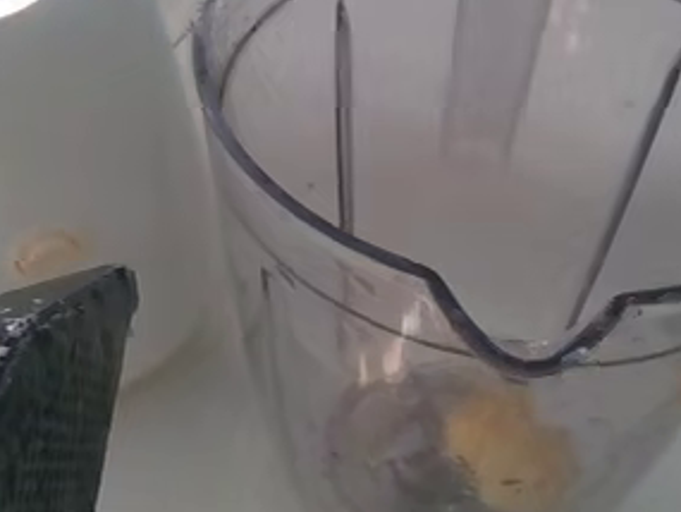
As seen in the photo, which lies farther from the camera: point 37,448 or point 450,132?
point 450,132
Give me the range from the camera to point 65,63. I need it in centimetres. Just the number.
23.7
How far from point 48,328 is point 65,63 (centimetres)? Just the number.
17.4
